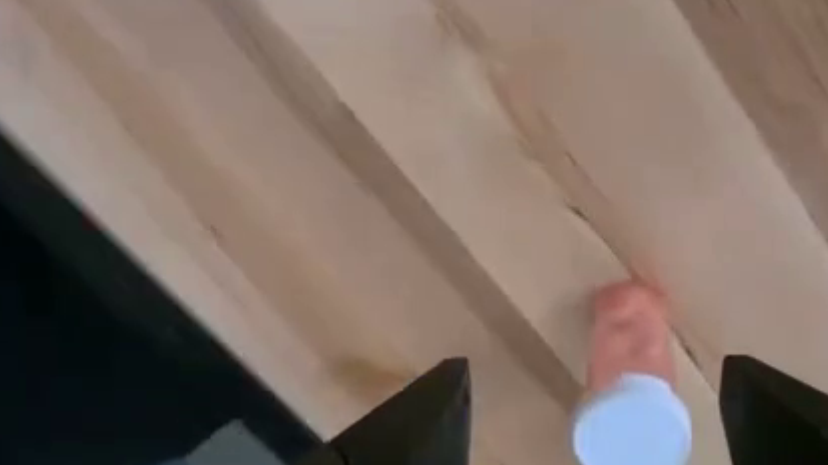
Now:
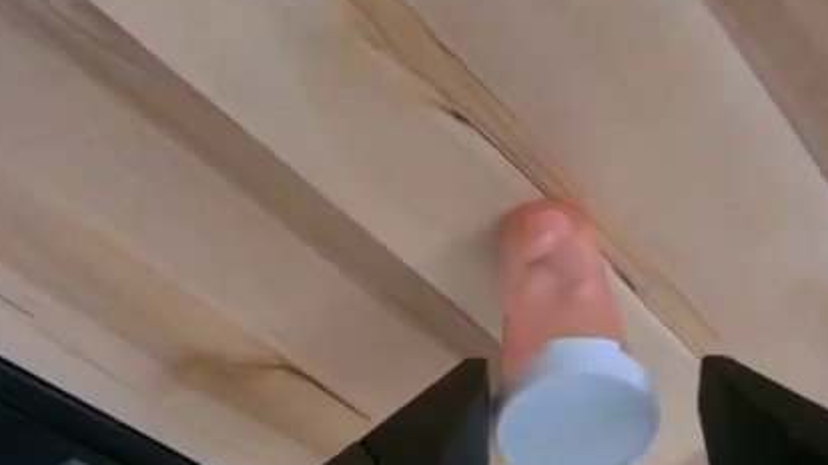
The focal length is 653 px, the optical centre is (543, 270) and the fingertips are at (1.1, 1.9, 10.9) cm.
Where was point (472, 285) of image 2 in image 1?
[569, 341]
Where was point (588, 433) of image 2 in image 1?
[640, 445]
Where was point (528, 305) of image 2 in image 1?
[607, 355]
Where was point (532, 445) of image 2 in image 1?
[601, 445]
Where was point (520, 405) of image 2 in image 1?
[592, 417]
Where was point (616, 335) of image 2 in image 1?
[669, 379]
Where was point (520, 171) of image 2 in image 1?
[616, 257]
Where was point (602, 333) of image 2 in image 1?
[658, 375]
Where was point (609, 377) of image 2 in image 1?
[658, 404]
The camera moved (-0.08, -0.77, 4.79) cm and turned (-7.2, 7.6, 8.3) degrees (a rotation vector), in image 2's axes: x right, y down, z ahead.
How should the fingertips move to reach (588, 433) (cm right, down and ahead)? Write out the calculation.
In image 1: (640, 445)
Lens distortion: small
With the camera's turn undone = (640, 445) rotated by (7.2, -7.6, -8.3) degrees = (569, 349)
Parallax in y = 349 - 433 = -84 px
Pixels from centre = 349 - 270 = 79 px
Depth = (focal length * move down - pixels from centre * move ahead) / parallax = (653 * (-0.77) - 79 * 4.79) / (-84) = (-502.81 - 378.41) / (-84) = -881.22 / (-84) = 10.5 cm
Right of the camera = (x - centre x) * depth / focal length = (588 - 543) * 10.5 / 653 = 0.7 cm
Down from the camera = (y - centre y) * depth / focal length = (433 - 270) * 10.5 / 653 = 2.6 cm
From the fingertips = (right, down, depth) - fingertips = (0.7, 2.6, 10.5) - (1.1, 1.9, 10.9) = (-0.4, 0.7, -0.4) cm
If I closed now, would that point be between the fingertips? yes
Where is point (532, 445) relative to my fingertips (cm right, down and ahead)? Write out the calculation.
In image 1: (601, 445)
Lens distortion: small
With the camera's turn undone = (601, 445) rotated by (7.2, -7.6, -8.3) degrees = (532, 355)
Parallax in y = 355 - 445 = -90 px
Pixels from centre = 355 - 270 = 85 px
Depth = (focal length * move down - pixels from centre * move ahead) / parallax = (653 * (-0.77) - 85 * 4.79) / (-90) = (-502.81 - 407.15) / (-90) = -909.96 / (-90) = 10.1 cm
Right of the camera = (x - centre x) * depth / focal length = (532 - 543) * 10.1 / 653 = -0.2 cm
Down from the camera = (y - centre y) * depth / focal length = (445 - 270) * 10.1 / 653 = 2.7 cm
From the fingertips = (right, down, depth) - fingertips = (-0.2, 2.7, 10.1) - (1.1, 1.9, 10.9) = (-1.3, 0.8, -0.8) cm
If I closed now, would that point be between the fingertips? yes
